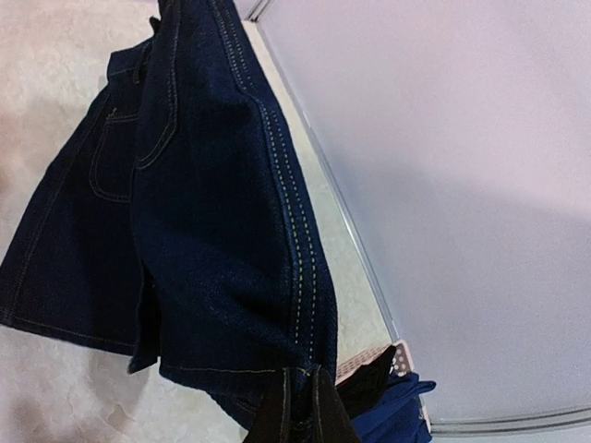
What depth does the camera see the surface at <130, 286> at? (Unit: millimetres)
323
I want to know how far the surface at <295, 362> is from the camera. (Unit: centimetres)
9.5
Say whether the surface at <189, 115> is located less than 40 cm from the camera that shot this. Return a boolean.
true
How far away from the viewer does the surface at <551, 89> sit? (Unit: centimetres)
34.9
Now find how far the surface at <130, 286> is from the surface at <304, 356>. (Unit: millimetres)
301
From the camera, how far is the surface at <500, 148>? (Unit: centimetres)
43.5
